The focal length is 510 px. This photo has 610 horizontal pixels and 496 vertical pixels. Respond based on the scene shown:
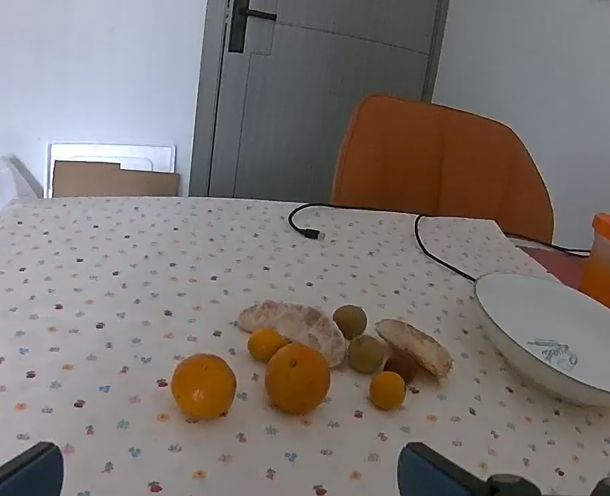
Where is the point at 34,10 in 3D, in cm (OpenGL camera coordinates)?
(-87.6, 85.6, -143.8)

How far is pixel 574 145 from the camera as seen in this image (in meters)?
1.227

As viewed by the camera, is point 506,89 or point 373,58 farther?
point 373,58

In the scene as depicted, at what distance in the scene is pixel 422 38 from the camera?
72.18 inches

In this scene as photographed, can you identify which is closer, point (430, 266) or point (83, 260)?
point (83, 260)

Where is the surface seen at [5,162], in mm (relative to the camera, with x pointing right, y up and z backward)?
(-967, 318, -1464)

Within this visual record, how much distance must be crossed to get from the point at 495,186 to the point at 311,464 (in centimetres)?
82.5

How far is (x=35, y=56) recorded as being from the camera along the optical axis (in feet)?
4.925

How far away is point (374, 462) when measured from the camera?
0.922ft

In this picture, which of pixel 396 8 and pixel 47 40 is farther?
pixel 396 8

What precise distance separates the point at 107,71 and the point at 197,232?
1.338 meters

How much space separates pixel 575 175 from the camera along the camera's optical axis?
4.030 ft

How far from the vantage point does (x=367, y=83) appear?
1854 mm

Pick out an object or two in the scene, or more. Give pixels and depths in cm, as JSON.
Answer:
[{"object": "large orange", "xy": [202, 385], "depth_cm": 28.0}, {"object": "tabletop", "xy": [74, 294], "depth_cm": 39.0}, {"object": "small orange fruit", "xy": [388, 390], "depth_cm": 32.3}, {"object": "orange chair", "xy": [436, 166], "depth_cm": 95.1}]

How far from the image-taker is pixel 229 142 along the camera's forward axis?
180.9cm

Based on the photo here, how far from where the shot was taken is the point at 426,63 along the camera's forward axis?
188.1 cm

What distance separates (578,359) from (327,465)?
1.005 ft

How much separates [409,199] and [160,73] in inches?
44.62
